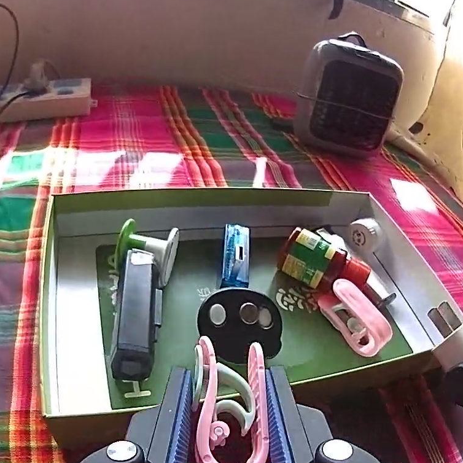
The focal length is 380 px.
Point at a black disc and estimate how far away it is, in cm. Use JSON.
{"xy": [241, 322], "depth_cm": 19.6}
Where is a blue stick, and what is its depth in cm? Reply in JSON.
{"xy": [237, 256], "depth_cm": 21.6}
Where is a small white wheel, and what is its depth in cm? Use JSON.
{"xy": [367, 231], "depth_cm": 27.0}
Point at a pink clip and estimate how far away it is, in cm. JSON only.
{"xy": [228, 419], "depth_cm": 12.0}
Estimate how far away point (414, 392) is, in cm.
20.7
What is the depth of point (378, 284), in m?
0.252
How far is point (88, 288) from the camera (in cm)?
21.5
